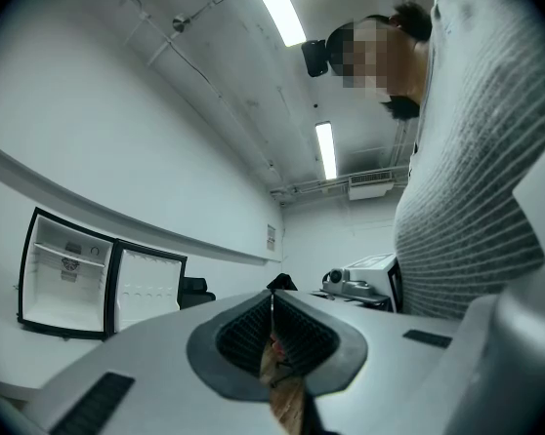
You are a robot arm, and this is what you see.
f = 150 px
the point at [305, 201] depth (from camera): 406.4 cm.
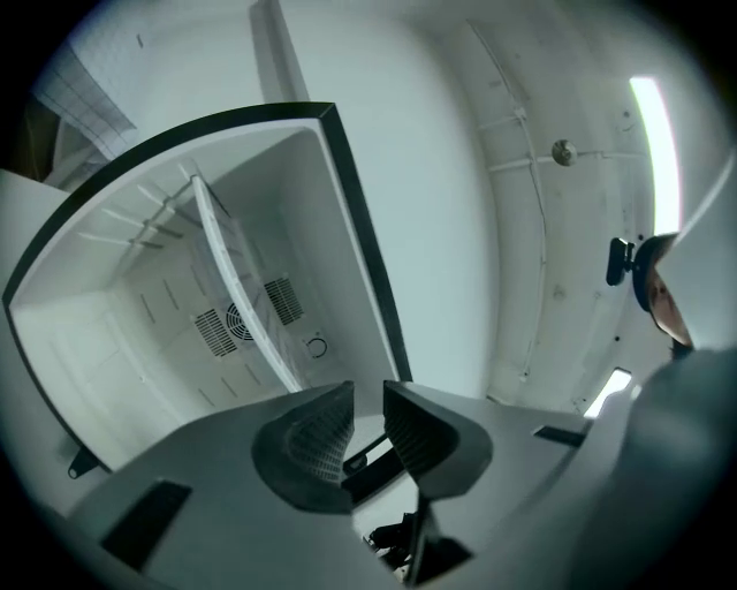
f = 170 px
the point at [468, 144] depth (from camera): 110.5 cm.
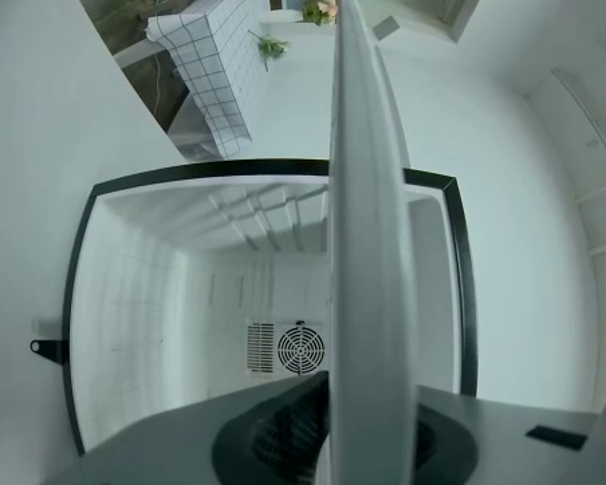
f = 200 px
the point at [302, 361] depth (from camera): 32.4 cm.
